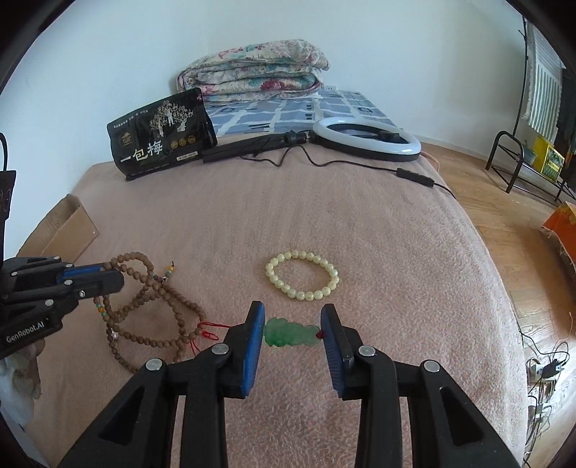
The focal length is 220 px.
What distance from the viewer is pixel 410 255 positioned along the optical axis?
217 mm

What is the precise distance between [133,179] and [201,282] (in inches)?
14.80

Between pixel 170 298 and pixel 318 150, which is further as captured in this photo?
pixel 318 150

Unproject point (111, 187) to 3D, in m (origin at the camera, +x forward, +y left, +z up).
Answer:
(0.387, 0.427, 0.150)

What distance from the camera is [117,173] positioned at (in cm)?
43.5

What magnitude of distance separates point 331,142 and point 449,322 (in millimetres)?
369

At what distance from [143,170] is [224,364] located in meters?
0.491

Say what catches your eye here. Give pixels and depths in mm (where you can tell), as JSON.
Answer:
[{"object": "cream bead bracelet", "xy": [302, 275]}, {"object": "black snack bag", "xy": [162, 135], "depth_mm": 359}, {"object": "folded quilt", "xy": [252, 68], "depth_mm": 777}, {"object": "green jade pendant", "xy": [291, 331], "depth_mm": 117}, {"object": "ring light", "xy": [367, 139]}]

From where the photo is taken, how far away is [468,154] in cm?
128.8

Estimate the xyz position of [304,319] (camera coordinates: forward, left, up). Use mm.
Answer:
(178, -12, -58)

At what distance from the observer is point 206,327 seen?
175mm

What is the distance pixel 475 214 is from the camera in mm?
771

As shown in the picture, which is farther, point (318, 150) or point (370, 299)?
point (318, 150)

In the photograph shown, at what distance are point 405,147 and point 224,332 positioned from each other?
0.434 metres

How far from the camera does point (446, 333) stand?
15.5cm

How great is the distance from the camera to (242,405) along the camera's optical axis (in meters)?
0.132

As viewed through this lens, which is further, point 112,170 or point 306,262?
point 112,170

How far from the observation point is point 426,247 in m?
0.222
